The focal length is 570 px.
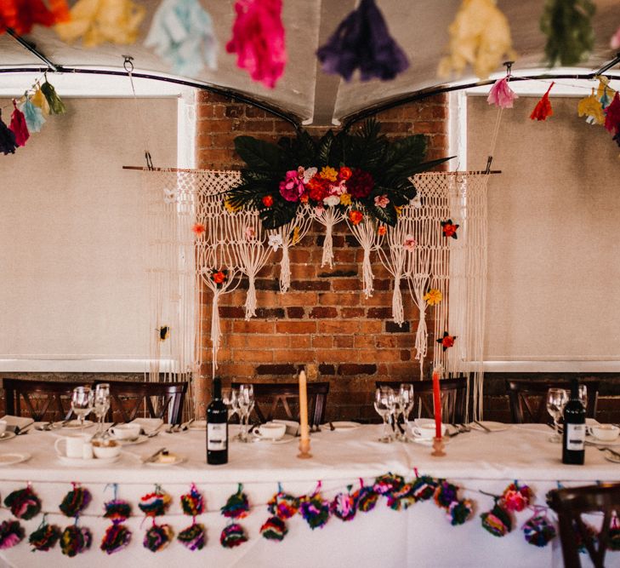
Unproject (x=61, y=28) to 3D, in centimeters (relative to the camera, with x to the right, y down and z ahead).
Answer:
(-58, -59, 133)

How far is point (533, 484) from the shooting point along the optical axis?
74.6 inches

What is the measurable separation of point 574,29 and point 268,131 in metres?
2.30

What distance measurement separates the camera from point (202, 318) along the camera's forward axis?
3396mm

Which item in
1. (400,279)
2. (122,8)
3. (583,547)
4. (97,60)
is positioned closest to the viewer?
(122,8)

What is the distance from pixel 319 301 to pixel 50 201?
5.77ft

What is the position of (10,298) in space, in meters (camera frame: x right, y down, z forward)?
(-1.84, 0.09, 3.53)

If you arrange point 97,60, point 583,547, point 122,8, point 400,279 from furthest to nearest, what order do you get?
point 400,279 → point 97,60 → point 583,547 → point 122,8

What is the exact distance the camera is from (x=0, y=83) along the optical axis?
354cm

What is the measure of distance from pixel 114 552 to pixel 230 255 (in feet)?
6.07

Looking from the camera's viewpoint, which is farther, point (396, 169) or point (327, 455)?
point (396, 169)

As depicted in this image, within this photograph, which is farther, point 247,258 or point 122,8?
point 247,258

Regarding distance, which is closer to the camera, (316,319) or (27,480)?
(27,480)

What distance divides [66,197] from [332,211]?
164 cm

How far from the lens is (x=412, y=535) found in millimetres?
1866

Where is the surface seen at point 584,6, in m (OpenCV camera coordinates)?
(0.63, -0.64, 1.32)

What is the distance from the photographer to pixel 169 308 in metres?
3.37

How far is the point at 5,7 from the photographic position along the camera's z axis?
130cm

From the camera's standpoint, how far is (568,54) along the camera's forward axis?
1335 millimetres

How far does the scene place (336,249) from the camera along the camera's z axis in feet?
11.2

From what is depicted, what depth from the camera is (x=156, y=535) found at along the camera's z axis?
5.93 ft

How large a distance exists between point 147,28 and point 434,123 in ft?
5.86

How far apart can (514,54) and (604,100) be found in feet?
6.23
